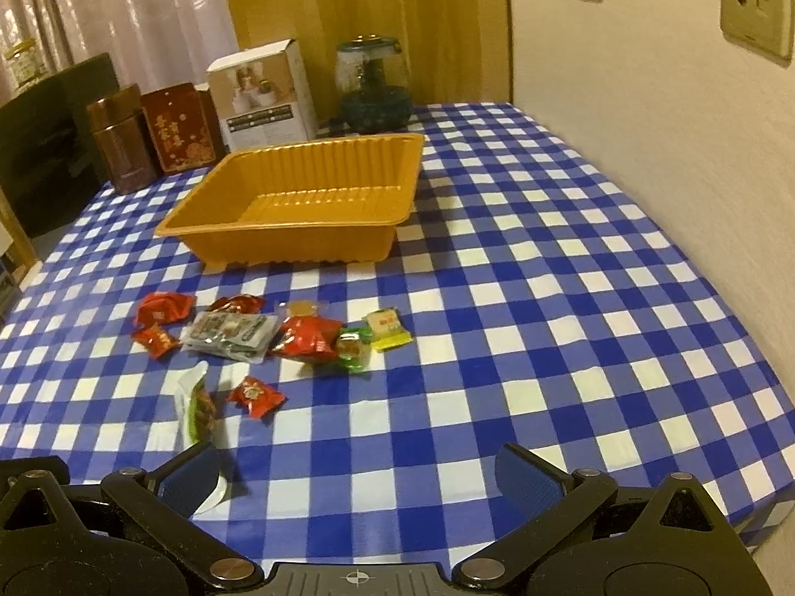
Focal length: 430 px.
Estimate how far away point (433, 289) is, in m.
0.38
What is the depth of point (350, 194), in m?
0.53
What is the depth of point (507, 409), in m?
0.28
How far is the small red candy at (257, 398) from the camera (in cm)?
32.5
